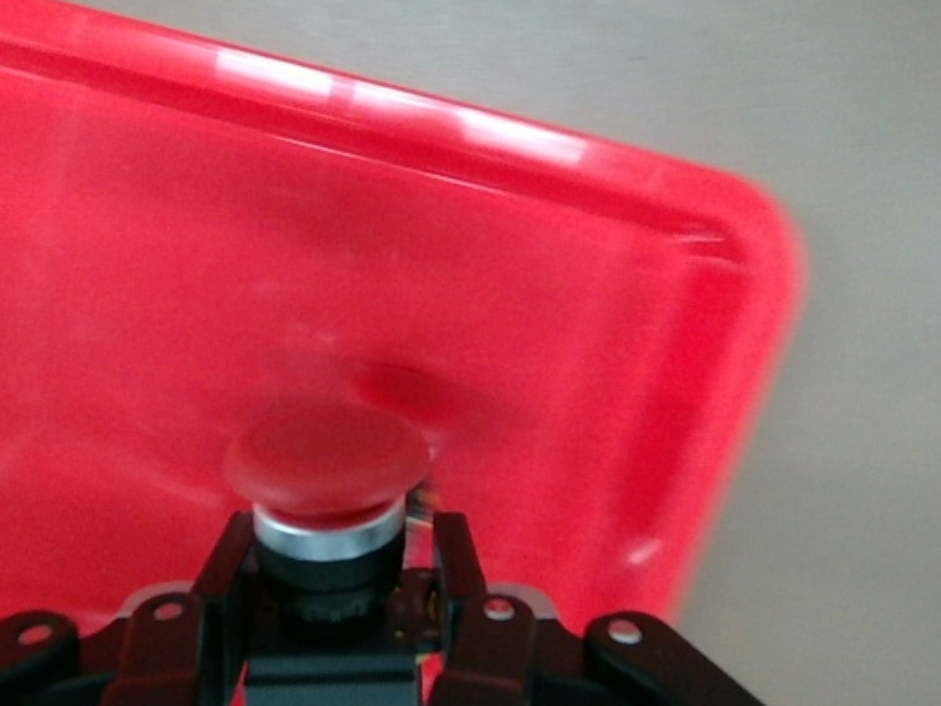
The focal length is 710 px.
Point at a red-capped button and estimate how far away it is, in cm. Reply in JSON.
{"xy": [310, 463], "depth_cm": 13.1}
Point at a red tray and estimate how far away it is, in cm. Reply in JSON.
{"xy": [101, 235], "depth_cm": 23.7}
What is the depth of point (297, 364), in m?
0.25
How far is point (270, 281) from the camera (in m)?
0.24
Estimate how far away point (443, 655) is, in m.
0.12
